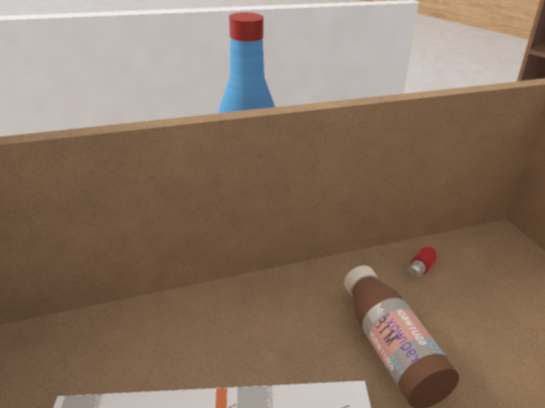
please estimate depth for the spot at pixel (395, 265)
No need to be exact.

53cm.

Checking: how far is the spot at pixel (425, 384) from my camera right now? No need to be exact.

37cm.

What is the distance between the camera and the bottle near (401, 340)? No need to be exact.

40cm.

what is distance of the plug near (422, 261) to the camera
No need to be exact.

51cm.

Which lies at the greater depth: the spot at pixel (488, 387) or the spot at pixel (541, 245)?

The spot at pixel (541, 245).

For this image, determine the depth of the spot at pixel (243, 214). No need to be exact.

48cm.

